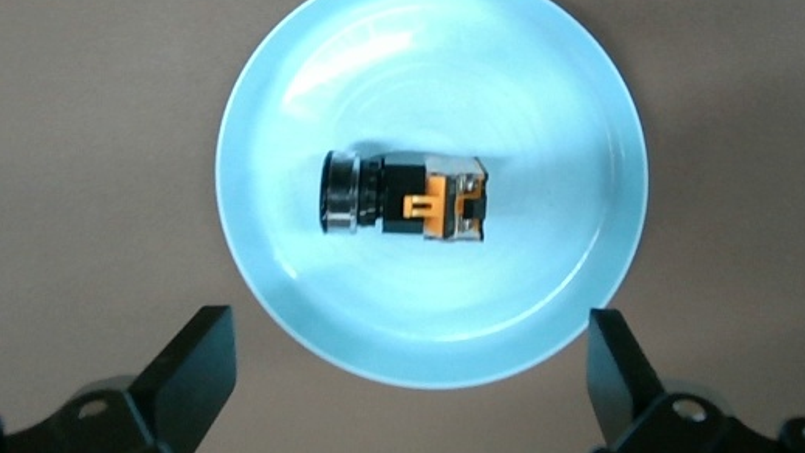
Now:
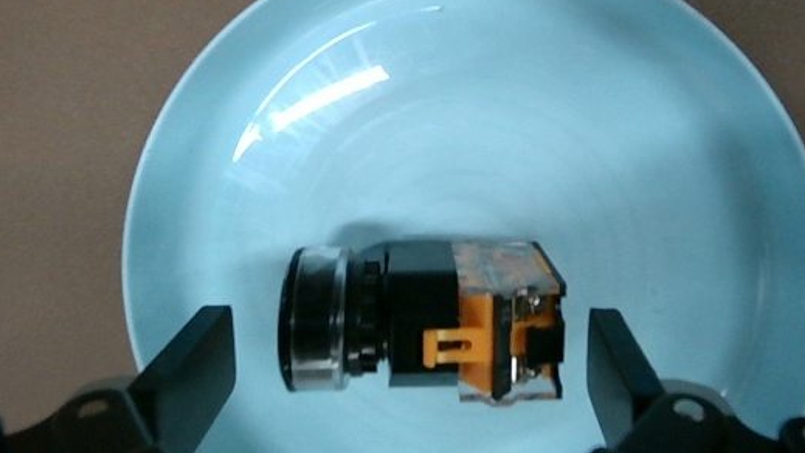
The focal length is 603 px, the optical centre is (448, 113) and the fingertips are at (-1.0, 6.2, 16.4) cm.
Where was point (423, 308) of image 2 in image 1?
[404, 183]
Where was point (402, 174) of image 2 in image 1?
[394, 111]
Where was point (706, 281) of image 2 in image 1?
[579, 190]
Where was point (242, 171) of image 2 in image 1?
[291, 106]
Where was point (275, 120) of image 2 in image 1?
[314, 74]
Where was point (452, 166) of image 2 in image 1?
[426, 107]
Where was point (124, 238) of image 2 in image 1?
[217, 147]
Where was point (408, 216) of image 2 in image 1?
[397, 138]
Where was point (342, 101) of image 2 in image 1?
[358, 64]
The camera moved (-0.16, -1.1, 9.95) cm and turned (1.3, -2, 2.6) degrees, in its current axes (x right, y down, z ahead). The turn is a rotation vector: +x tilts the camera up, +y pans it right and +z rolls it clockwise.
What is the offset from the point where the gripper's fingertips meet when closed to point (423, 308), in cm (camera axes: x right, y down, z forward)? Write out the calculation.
Same point in image 1: (404, 183)
Lens distortion: small
Without the rotation = (404, 183) rotated by (-1.3, 2, -2.6) degrees = (429, 198)
Parallax in y = 198 - 308 = -110 px
Pixels from centre = 198 - 113 = 85 px
Depth = (focal length · move down - pixels from centre · move ahead) / parallax = (603 · (-1.1) - 85 · 9.95) / (-110) = (-663.3 - 845.75) / (-110) = -1509.05 / (-110) = 13.7 cm
Right of the camera = (x - centre x) · depth / focal length = (423 - 448) · 13.7 / 603 = -0.6 cm
Down from the camera = (y - centre y) · depth / focal length = (308 - 113) · 13.7 / 603 = 4.4 cm
Offset = (right, down, depth) - fingertips = (-0.6, 4.4, 13.7) - (-1.0, 6.2, 16.4) = (0.4, -1.8, -2.7) cm
Between the fingers? no
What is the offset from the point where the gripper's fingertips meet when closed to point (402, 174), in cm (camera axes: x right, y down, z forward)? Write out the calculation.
Same point in image 1: (394, 111)
Lens distortion: small
Without the rotation = (394, 111) rotated by (-1.3, 2, -2.6) degrees = (415, 127)
Parallax in y = 127 - 174 = -47 px
Pixels from centre = 127 - 113 = 14 px
Depth = (focal length · move down - pixels from centre · move ahead) / parallax = (603 · (-1.1) - 14 · 9.95) / (-47) = (-663.3 - 139.3) / (-47) = -802.6 / (-47) = 17.1 cm
Right of the camera = (x - centre x) · depth / focal length = (402 - 448) · 17.1 / 603 = -1.3 cm
Down from the camera = (y - centre y) · depth / focal length = (174 - 113) · 17.1 / 603 = 1.7 cm
Offset = (right, down, depth) - fingertips = (-1.3, 1.7, 17.1) - (-1.0, 6.2, 16.4) = (-0.3, -4.5, 0.7) cm
Between the fingers? no
